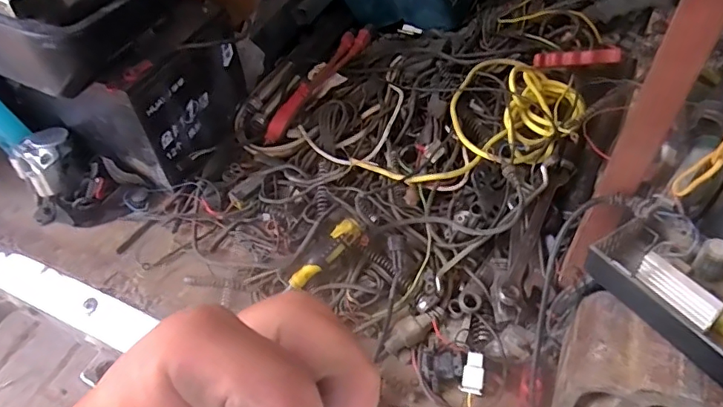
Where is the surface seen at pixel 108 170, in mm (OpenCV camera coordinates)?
(-312, -41, 630)

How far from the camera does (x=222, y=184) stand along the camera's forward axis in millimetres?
634

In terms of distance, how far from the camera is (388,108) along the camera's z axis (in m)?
0.679

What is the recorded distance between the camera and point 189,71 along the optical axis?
0.590m

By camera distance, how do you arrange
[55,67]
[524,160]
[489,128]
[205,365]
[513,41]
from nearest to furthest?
[205,365] → [55,67] → [524,160] → [489,128] → [513,41]

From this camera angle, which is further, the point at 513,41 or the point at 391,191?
the point at 513,41

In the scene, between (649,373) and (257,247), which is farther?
(257,247)

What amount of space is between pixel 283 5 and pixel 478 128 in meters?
0.328

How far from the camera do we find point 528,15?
726 mm

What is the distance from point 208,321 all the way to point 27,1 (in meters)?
0.467

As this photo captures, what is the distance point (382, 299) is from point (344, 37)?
41.2 centimetres

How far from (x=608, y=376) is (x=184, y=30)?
532mm

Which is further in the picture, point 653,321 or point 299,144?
point 299,144

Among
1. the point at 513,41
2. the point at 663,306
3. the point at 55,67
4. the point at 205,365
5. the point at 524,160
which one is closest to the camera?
the point at 205,365

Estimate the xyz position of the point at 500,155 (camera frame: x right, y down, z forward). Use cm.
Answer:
(15.4, -5.3, 56.5)

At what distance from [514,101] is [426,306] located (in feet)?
0.842

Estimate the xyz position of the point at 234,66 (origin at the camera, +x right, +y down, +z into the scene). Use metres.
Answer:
(-0.166, -0.178, 0.665)

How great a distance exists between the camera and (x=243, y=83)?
0.694 meters

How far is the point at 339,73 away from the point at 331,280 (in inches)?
12.73

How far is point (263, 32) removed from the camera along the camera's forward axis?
2.293 feet

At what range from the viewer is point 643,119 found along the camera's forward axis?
351 millimetres

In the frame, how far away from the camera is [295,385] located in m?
0.102

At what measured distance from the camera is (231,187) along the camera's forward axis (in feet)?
2.080
